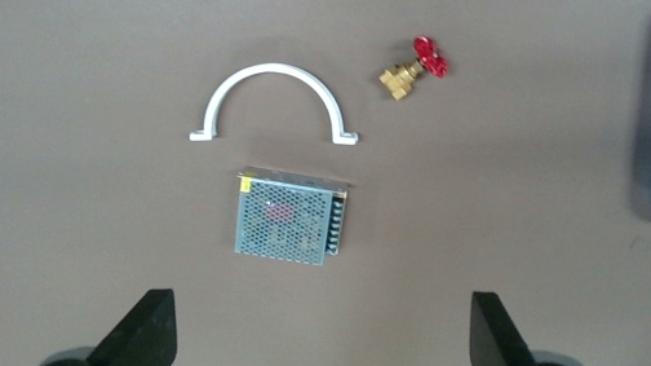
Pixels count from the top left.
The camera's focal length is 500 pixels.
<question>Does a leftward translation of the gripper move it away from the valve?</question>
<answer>Yes</answer>
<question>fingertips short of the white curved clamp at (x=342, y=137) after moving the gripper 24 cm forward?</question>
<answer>Yes</answer>
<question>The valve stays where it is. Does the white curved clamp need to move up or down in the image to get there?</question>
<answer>Up</answer>
